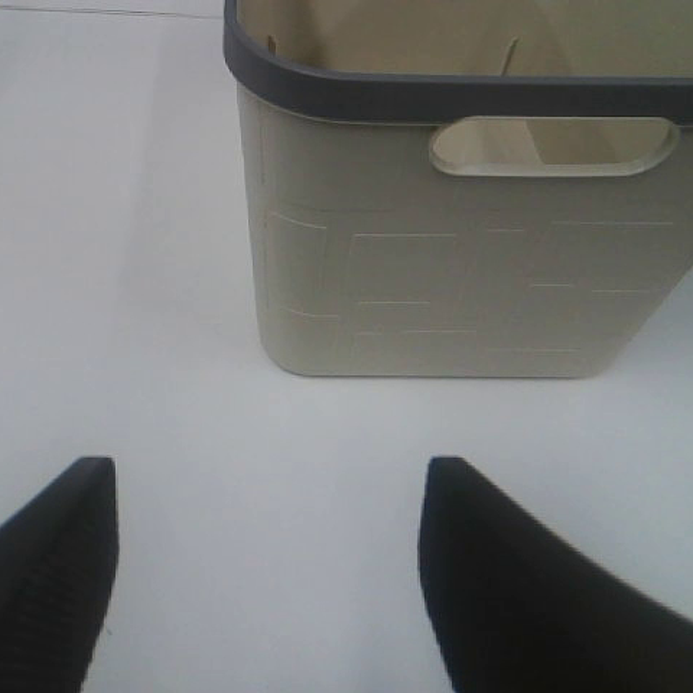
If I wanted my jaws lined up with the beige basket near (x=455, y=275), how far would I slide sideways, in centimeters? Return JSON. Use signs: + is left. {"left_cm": -8.0}
